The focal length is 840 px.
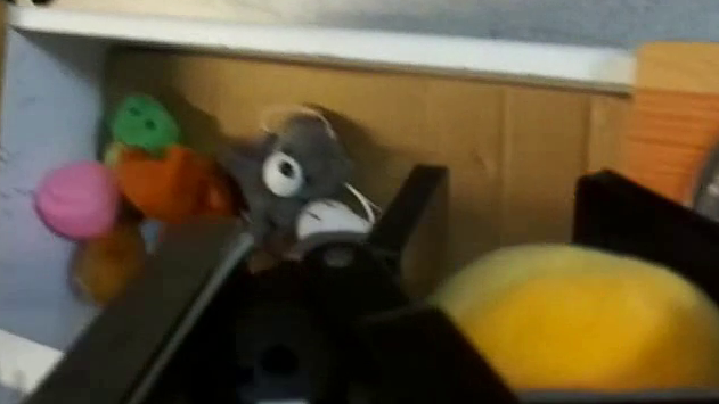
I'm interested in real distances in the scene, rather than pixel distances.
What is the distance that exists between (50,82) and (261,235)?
0.15 m

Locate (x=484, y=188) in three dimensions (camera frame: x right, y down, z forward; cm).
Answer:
(6.3, -0.7, 41.8)

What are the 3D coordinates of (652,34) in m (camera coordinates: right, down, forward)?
(0.296, -0.169, 0.826)

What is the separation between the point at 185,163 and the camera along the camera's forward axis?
1.435 feet

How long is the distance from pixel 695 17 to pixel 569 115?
0.49m

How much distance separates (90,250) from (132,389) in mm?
426

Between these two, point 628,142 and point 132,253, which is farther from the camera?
point 132,253

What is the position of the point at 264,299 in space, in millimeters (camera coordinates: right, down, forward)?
(-13, 13, 116)

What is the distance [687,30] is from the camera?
813 mm

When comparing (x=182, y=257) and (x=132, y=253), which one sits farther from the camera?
(x=132, y=253)

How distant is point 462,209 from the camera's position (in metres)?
0.42

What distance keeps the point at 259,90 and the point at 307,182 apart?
0.07m

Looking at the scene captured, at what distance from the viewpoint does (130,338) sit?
106 mm

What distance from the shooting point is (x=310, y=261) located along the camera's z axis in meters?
0.12

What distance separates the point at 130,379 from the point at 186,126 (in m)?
0.40

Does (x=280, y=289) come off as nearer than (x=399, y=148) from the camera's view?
Yes

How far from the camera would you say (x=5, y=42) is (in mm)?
448

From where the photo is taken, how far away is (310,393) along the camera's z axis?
0.331 feet

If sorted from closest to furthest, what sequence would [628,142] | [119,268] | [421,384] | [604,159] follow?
[421,384], [628,142], [604,159], [119,268]

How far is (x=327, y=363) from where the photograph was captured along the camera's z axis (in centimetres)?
9.4

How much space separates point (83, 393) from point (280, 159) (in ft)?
1.09

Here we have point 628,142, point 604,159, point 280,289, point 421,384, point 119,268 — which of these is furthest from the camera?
point 119,268

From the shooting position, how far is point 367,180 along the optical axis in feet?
1.46
